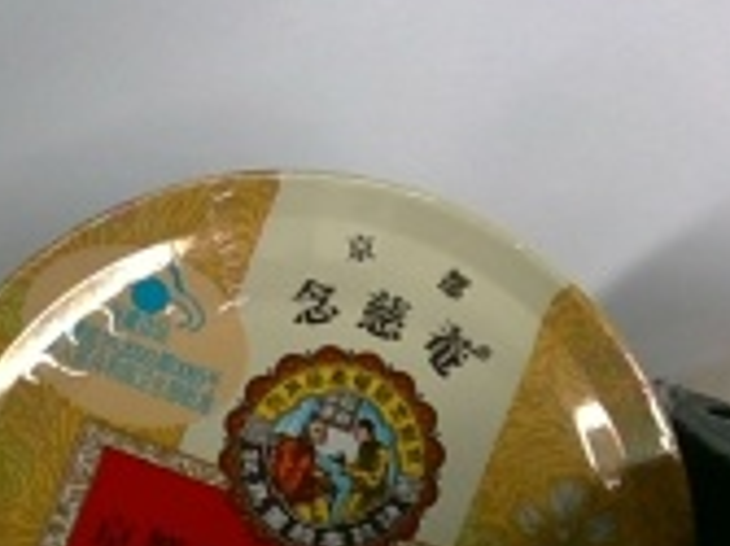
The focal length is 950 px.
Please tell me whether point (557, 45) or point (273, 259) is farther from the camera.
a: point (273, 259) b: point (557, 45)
b
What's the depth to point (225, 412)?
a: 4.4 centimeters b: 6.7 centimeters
b
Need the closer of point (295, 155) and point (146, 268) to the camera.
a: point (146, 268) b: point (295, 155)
a
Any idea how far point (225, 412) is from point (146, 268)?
1.2 centimeters.
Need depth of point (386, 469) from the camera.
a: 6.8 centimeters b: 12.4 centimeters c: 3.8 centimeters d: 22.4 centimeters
a
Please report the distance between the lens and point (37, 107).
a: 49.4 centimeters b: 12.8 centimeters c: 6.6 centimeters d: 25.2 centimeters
b
